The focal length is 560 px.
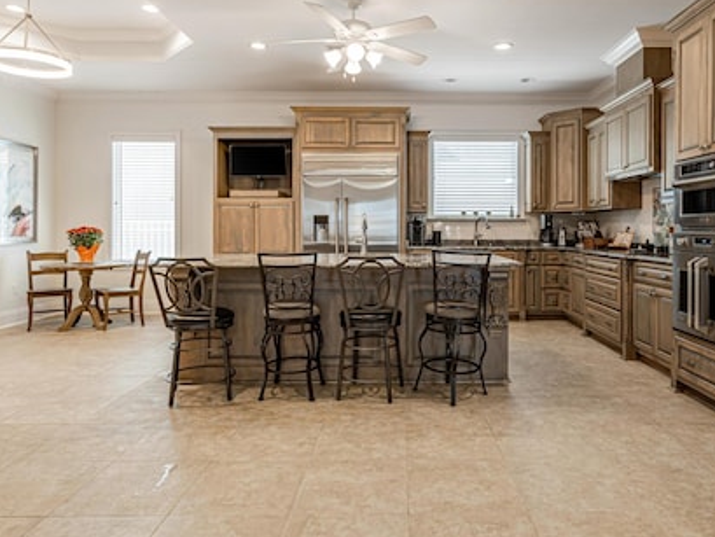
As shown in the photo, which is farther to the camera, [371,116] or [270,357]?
[371,116]

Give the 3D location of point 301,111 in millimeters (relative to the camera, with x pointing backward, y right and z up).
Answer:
(-6796, -664, 1920)

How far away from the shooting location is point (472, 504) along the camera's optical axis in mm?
2310

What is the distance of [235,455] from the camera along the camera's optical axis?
292cm

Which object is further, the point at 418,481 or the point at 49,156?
the point at 49,156

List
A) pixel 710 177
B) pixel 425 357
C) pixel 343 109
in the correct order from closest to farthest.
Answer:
pixel 710 177 → pixel 425 357 → pixel 343 109

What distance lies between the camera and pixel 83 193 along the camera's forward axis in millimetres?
7758

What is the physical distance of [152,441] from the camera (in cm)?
317

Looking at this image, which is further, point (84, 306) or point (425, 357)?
point (84, 306)

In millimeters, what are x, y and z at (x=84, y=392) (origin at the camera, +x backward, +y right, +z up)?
(-4148, -1890, -858)

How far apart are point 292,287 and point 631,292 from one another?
9.72ft

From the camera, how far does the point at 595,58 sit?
564cm

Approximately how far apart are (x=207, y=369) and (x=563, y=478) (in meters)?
2.68

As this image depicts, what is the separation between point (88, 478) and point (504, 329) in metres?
2.75

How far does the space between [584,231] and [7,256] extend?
707 cm

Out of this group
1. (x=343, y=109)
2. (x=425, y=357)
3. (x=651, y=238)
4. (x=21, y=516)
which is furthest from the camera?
(x=343, y=109)

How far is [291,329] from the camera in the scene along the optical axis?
422cm

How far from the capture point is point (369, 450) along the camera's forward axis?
9.59ft

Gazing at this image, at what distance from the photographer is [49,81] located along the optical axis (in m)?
7.06

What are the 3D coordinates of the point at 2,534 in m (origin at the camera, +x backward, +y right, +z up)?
(-2.26, -1.31, -0.98)

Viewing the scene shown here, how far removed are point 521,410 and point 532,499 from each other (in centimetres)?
121

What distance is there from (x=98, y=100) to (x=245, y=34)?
3.36m

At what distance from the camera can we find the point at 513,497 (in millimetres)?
2355
